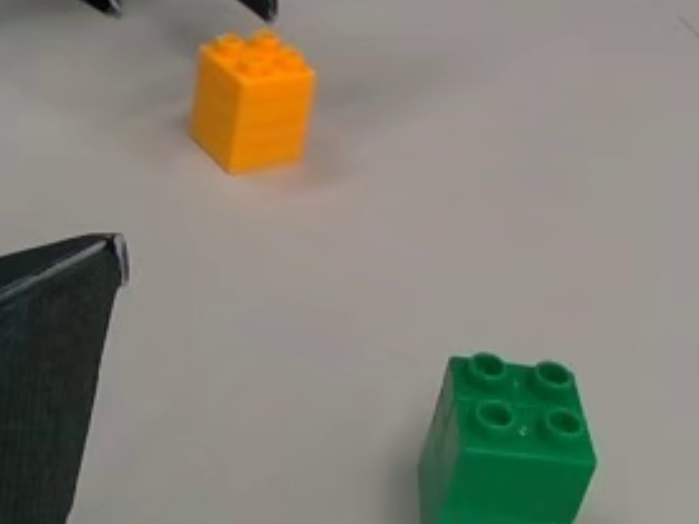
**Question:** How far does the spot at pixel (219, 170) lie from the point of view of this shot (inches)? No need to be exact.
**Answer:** 14 in

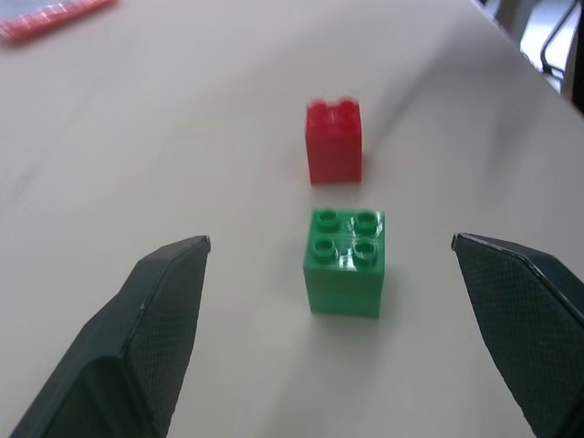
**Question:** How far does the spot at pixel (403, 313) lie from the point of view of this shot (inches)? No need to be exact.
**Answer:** 6 in

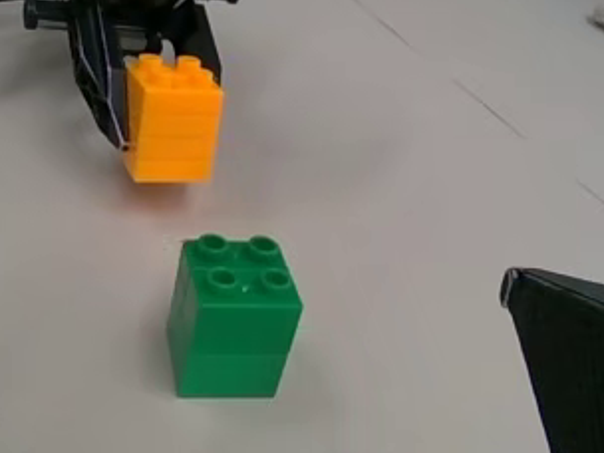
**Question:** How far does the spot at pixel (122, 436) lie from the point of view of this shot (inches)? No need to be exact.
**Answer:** 9 in

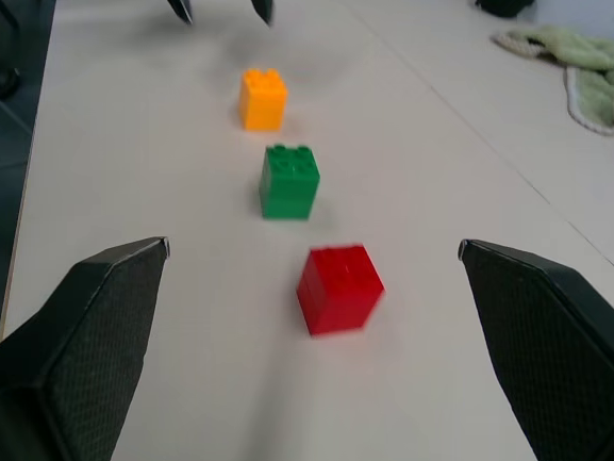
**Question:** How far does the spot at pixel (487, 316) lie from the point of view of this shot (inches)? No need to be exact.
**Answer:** 4 in

